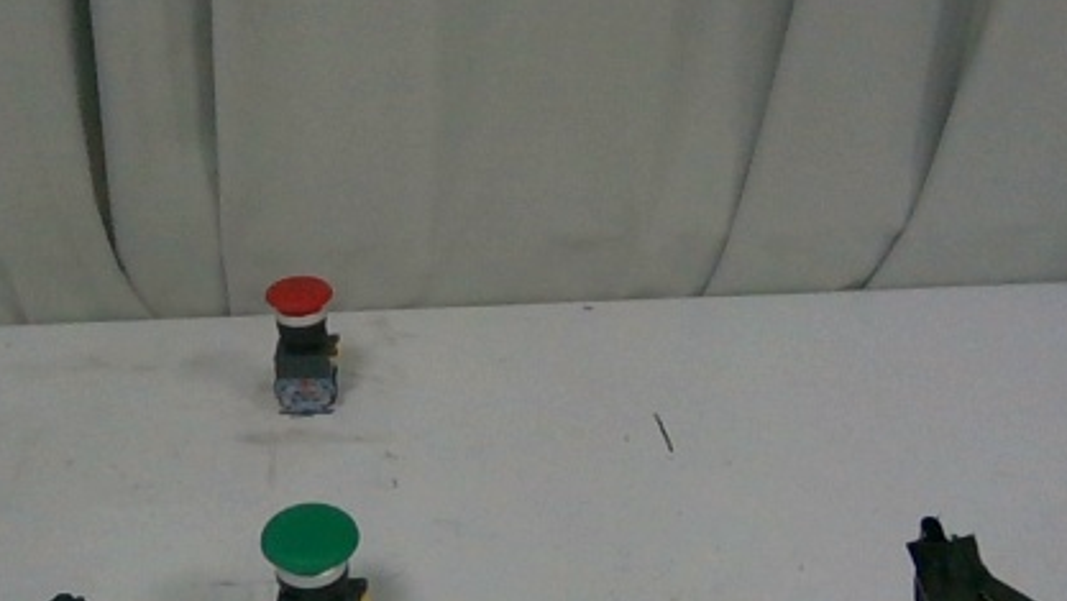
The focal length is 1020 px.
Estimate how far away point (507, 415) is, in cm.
60.3
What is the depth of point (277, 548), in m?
0.391
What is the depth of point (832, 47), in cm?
59.7
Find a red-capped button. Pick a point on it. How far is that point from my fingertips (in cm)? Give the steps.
Where the fingertips would meet: pixel (465, 599), depth: about 10.0 cm
Red-capped button: pixel (295, 295), depth: about 58.1 cm
Forward = object depth - fingertip depth = 58.1 - 10.0 = 48.1 cm
Right of the fingertips: about -5.9 cm
Down from the fingertips: about -6.5 cm
Total distance = sqrt(forward^2 + right^2 + down^2) = sqrt(48.1^2 + (-5.9)^2 + (-6.5)^2) = 48.9 cm
